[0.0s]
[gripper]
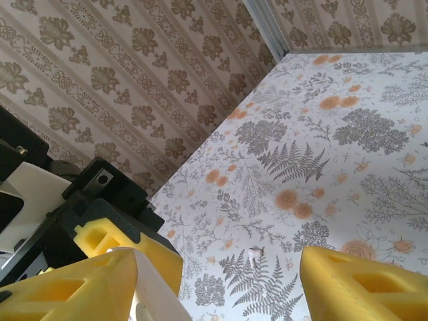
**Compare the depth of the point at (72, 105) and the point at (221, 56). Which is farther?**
point at (221, 56)

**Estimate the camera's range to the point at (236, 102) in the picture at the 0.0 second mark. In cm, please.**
85.2

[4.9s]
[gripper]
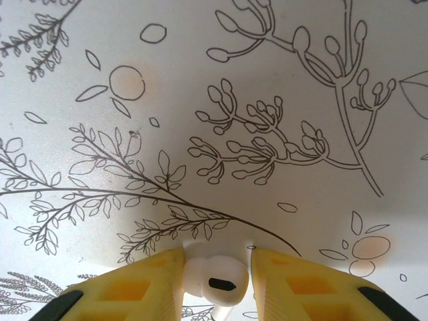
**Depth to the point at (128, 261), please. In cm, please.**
9.3

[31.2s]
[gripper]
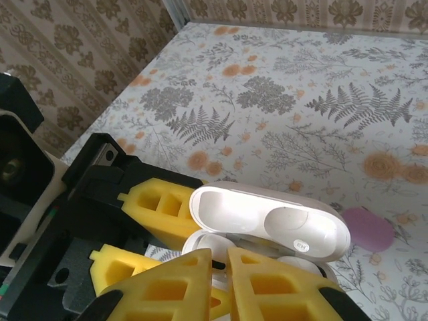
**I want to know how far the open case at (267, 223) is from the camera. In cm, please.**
9.7

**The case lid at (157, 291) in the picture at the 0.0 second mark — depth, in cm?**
9.6

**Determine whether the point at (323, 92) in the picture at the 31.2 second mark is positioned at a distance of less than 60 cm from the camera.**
yes

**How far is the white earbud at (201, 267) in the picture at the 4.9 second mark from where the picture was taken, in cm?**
8.8

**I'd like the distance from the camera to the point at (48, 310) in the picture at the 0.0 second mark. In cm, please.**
5.7

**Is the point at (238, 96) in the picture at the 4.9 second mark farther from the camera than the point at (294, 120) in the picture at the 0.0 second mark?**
no

